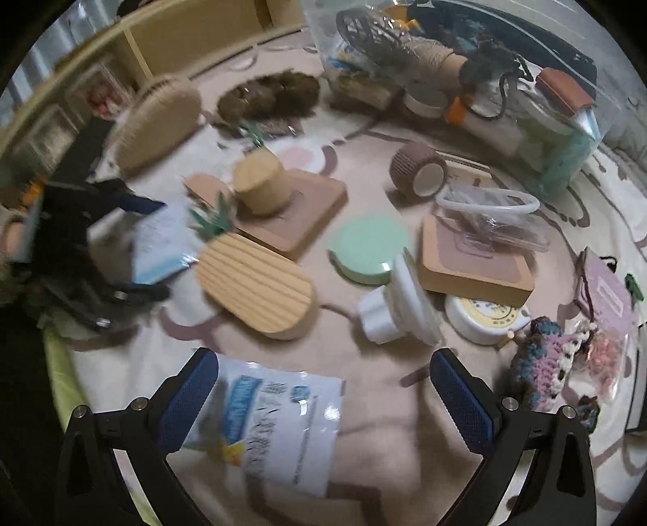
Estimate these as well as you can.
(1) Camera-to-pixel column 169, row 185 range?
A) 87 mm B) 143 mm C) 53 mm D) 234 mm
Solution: D
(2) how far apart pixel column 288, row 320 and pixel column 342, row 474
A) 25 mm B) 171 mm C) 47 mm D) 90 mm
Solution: D
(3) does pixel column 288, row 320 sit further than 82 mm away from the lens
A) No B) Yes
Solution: B
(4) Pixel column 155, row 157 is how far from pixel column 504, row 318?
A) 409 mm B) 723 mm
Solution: A
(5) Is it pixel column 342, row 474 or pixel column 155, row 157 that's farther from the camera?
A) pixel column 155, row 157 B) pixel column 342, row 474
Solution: A
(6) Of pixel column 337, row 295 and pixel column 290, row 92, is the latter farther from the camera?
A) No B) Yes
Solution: B
